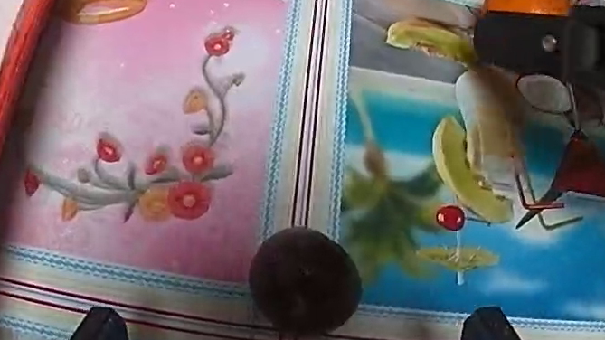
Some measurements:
Tell me the distance from the viewpoint to the red tray. In metres, please. Answer in JSON.
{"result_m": 0.132}
is the dark round plum thinner than 0.05m across
Answer in JSON.
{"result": true}
Tell me the distance between the camera and the dark round plum. In metres, please. Answer in JSON.
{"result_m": 0.124}
